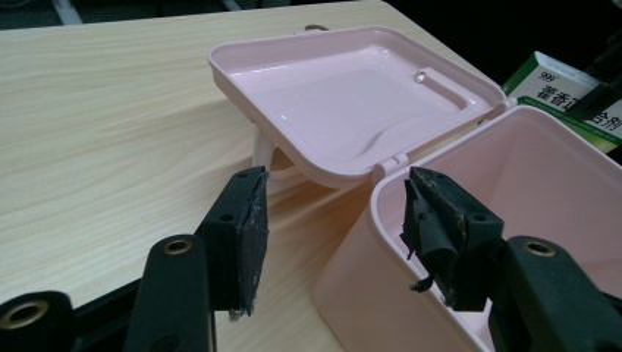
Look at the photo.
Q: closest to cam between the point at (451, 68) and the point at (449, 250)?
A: The point at (449, 250).
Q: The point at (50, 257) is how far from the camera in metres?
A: 0.216m.
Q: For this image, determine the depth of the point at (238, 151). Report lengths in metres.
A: 0.316m.
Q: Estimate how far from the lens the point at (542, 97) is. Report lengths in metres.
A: 0.346m.
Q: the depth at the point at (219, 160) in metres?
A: 0.303m.
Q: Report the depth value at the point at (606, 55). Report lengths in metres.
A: 0.330m.
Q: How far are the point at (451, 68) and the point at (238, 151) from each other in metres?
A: 0.222m.
